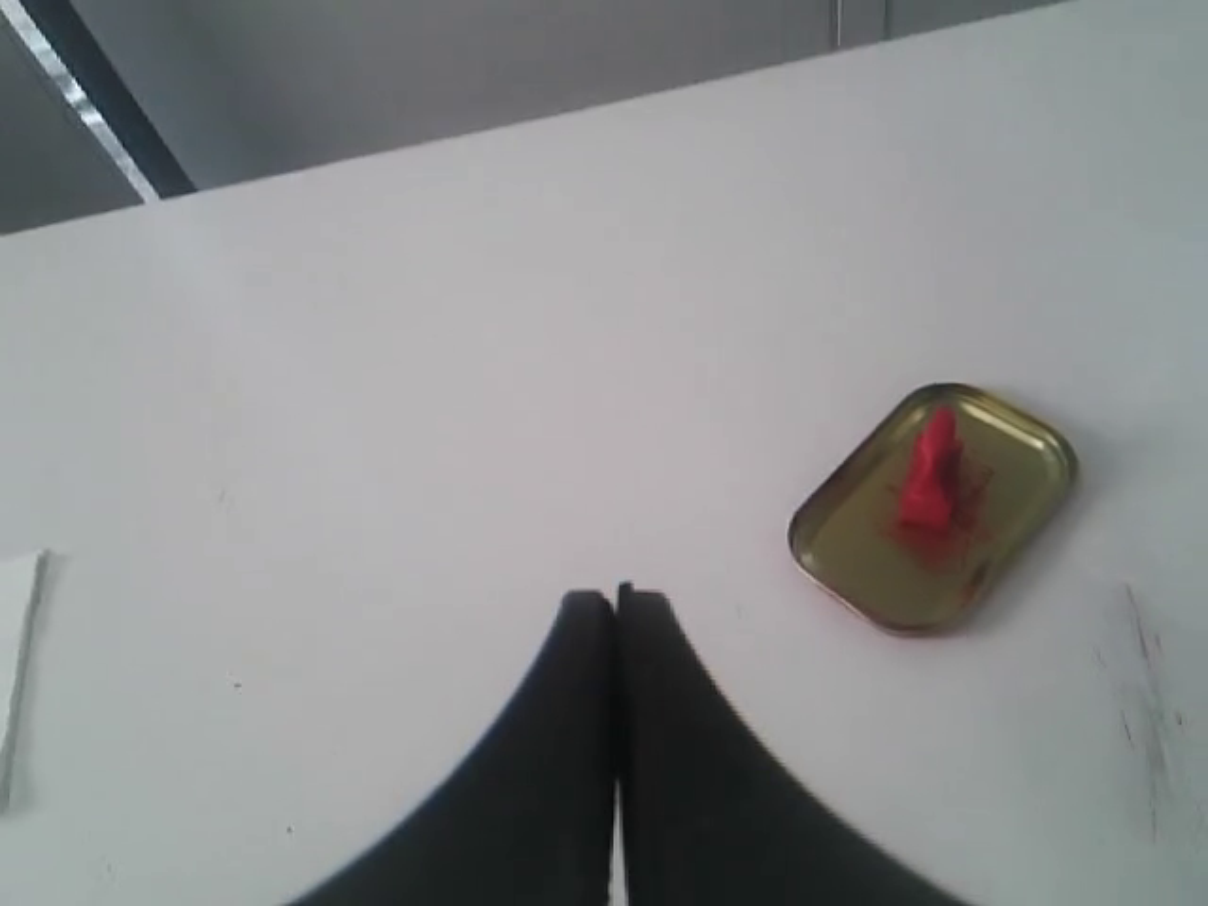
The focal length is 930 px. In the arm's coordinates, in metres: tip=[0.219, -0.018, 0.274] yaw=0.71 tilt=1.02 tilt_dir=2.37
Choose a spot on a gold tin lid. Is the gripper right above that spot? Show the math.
Gold tin lid: at (912, 580)
Where the gripper would land: below the picture
Gap right in the picture ≈ 0.096 m
Gap up in the picture ≈ 0.143 m
Picture right, in the arm's axes = (cos(yaw), sin(yaw)) = (cos(0.71), sin(0.71)) = (0.758, 0.652)
Picture up, in the arm's axes = (-sin(yaw), cos(yaw)) = (-0.652, 0.758)
Move = gap right × picture right + gap up × picture up = 0.096 × (0.758, 0.652) + 0.143 × (-0.652, 0.758) = (-0.020, 0.171) m
Goal = tip + move = (0.219, -0.018) + (-0.020, 0.171) = (0.199, 0.153) m
Length of the move = √((-0.020)² + 0.171²) = 0.172 m
Lined up (within 0.02 m)? 0.172 ≥ 0.02, so no
